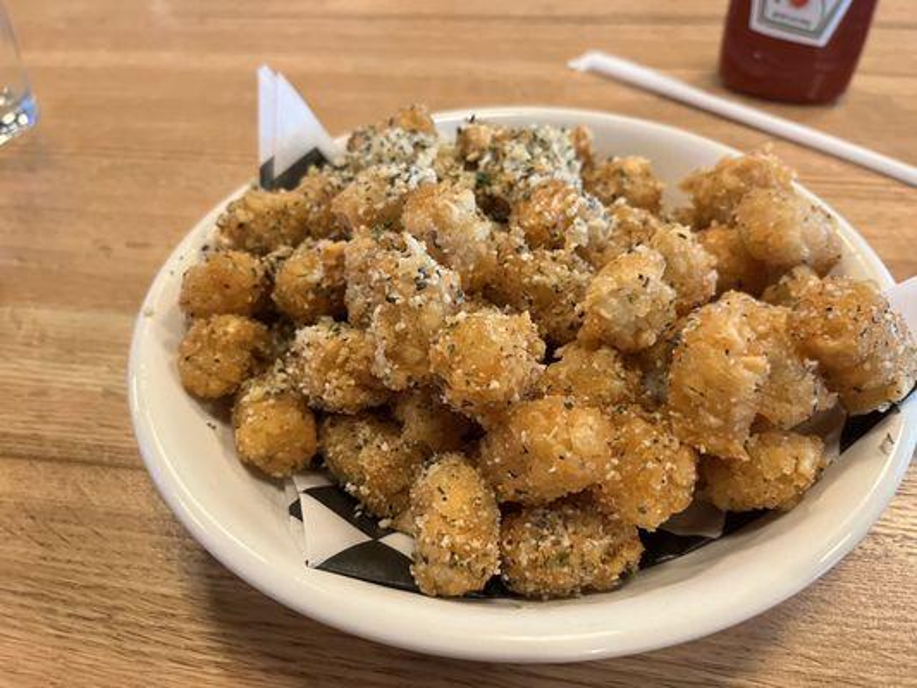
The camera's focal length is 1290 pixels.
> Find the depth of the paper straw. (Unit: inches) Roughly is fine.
I'd say 20 inches.
